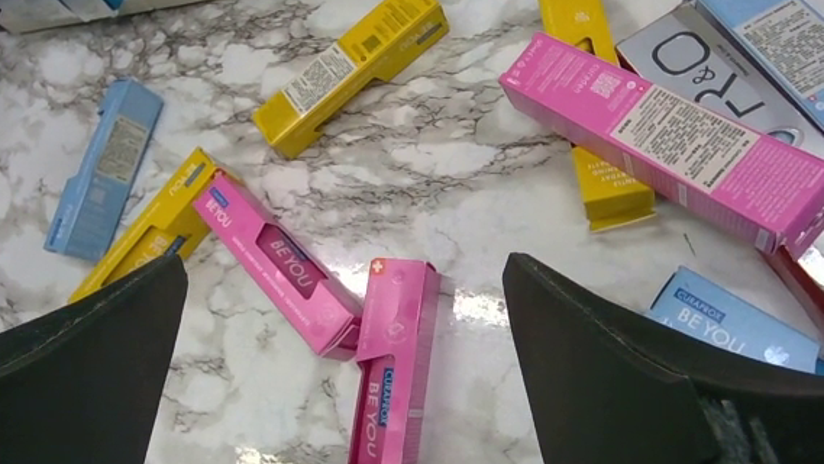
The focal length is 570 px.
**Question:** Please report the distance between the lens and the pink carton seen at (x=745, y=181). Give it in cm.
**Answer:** It's about 24.7 cm away.

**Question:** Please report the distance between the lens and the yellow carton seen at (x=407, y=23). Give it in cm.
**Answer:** It's about 40.2 cm away.

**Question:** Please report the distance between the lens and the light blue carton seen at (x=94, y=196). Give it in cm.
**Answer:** It's about 47.8 cm away.

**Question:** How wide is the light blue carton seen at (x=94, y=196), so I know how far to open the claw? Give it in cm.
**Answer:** My estimate is 4.2 cm.

